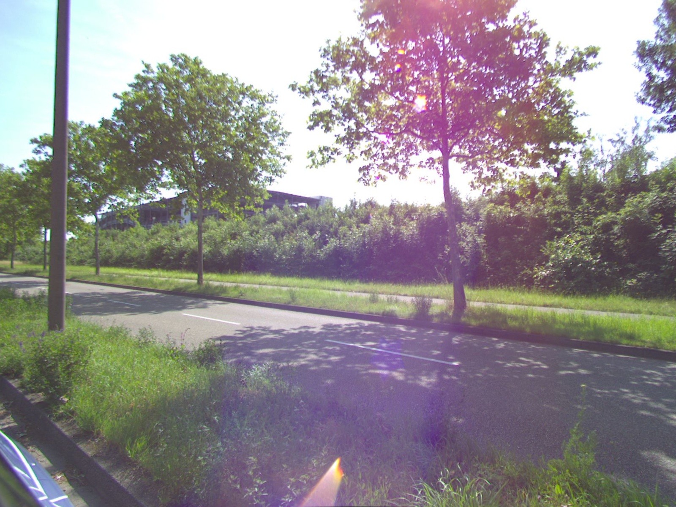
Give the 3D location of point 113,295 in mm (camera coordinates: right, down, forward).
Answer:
(-10115, 1852, 19578)

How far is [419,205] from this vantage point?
3123 cm

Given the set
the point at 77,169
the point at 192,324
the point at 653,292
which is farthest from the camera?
the point at 77,169

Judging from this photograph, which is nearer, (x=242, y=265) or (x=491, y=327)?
(x=491, y=327)

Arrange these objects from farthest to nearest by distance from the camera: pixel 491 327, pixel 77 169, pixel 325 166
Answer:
pixel 77 169 > pixel 325 166 > pixel 491 327

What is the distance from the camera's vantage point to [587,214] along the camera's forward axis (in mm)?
22428

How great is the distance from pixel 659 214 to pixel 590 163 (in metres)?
8.81

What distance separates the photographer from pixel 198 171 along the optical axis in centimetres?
2030

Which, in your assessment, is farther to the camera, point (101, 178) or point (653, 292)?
point (101, 178)

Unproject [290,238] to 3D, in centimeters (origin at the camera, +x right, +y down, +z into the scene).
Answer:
(-439, -136, 3961)

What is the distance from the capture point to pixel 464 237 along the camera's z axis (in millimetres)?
25531

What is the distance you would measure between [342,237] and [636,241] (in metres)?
17.9

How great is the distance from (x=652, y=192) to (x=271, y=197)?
20568 millimetres

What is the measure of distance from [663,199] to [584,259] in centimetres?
665

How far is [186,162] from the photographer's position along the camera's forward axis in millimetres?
24830

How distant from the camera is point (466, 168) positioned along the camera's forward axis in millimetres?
15150

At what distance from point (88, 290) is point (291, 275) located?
13.5m

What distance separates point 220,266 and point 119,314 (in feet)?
87.3

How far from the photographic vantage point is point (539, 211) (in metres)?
23.7

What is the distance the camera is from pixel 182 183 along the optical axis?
22.3m

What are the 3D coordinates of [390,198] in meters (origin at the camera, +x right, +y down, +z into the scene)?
(4.12, -4.17, 32.60)

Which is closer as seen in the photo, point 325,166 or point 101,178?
point 325,166

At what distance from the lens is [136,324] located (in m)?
10.6
